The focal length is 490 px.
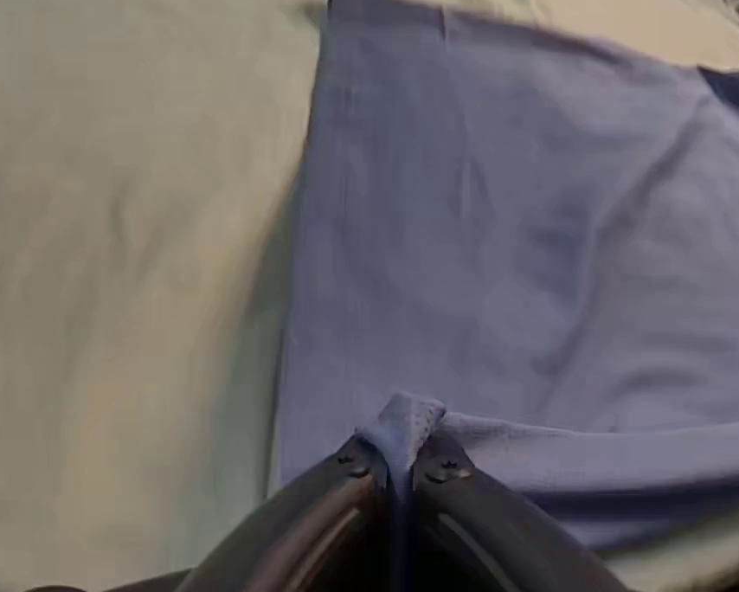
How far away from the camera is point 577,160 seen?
27.7cm

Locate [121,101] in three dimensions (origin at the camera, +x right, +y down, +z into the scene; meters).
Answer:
(-0.149, -0.108, 0.252)

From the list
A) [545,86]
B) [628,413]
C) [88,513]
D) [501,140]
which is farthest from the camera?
[545,86]

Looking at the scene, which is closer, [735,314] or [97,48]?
[735,314]

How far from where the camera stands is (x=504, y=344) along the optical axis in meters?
0.195

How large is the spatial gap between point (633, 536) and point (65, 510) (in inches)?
7.56

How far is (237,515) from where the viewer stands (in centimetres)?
14.8

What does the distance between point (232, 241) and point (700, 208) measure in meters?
0.289

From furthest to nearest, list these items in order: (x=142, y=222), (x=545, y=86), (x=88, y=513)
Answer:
(x=545, y=86), (x=142, y=222), (x=88, y=513)

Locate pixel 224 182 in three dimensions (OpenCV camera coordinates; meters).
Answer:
(-0.071, -0.053, 0.227)

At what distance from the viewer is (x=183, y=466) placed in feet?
0.504

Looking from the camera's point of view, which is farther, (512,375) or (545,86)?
(545,86)

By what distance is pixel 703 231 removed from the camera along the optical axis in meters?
0.260

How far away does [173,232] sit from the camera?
20.6 centimetres

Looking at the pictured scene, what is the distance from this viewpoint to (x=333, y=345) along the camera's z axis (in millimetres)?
186

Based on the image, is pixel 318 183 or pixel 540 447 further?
pixel 318 183

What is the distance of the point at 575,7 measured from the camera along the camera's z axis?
470mm

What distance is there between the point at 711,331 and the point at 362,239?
18.4 cm

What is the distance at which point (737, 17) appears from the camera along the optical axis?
2.326 feet

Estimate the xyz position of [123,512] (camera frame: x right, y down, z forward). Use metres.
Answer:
(-0.081, 0.073, 0.141)

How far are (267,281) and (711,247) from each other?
0.257m

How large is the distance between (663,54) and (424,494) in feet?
1.870

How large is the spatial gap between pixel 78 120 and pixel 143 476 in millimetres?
201
